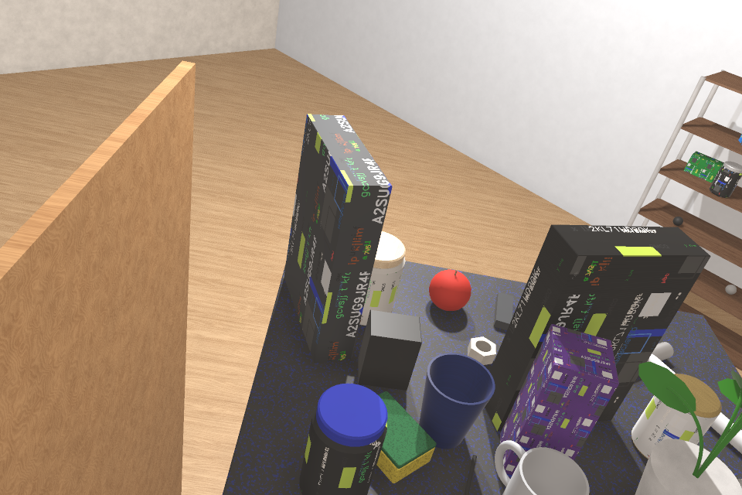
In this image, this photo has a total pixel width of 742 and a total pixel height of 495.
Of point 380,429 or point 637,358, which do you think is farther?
point 637,358

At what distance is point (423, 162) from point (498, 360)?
2.919 meters

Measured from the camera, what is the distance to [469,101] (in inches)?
147.65

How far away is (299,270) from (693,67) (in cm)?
263.0

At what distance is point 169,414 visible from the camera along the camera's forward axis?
1.244 meters

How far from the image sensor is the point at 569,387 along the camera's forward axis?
67.6 centimetres

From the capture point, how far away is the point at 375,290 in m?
0.914

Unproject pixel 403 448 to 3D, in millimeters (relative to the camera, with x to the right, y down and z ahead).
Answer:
(39, 239, 738)

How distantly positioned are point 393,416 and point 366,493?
107 mm

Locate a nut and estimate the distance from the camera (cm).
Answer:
(481, 350), 96.2 cm

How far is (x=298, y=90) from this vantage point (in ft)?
13.930

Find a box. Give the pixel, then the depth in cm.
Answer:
[334, 234], 76.9 cm

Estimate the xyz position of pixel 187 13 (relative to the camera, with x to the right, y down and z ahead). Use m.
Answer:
(-1.240, -1.579, 4.198)

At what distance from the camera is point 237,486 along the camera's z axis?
0.695 metres

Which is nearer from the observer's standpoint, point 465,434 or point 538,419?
point 538,419

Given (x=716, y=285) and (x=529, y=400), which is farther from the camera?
(x=716, y=285)

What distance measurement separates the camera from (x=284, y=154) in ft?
11.232

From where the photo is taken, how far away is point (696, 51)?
110.92 inches

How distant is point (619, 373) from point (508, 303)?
0.258 m
